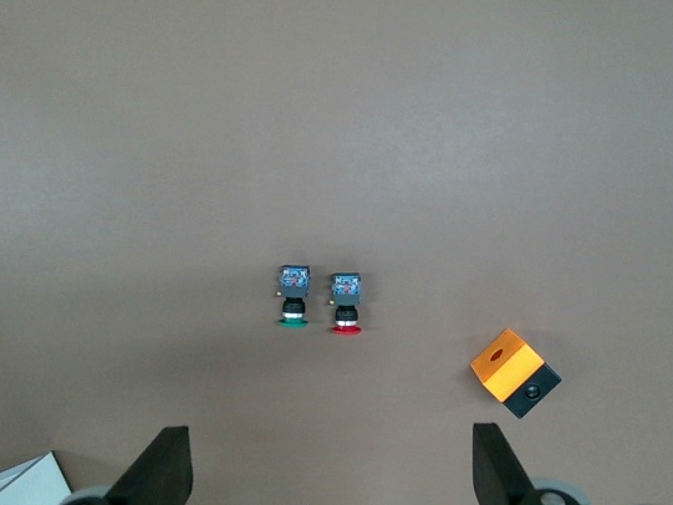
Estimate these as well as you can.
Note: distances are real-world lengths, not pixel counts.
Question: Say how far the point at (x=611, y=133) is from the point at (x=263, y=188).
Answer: Estimated: 453 millimeters.

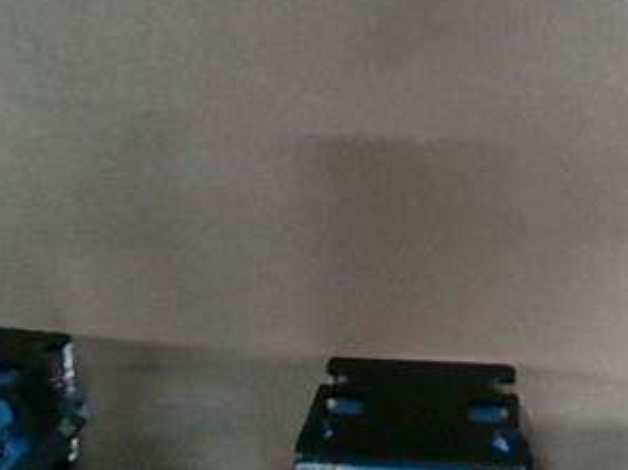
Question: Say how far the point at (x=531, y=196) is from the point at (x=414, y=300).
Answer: Estimated: 27 millimeters.

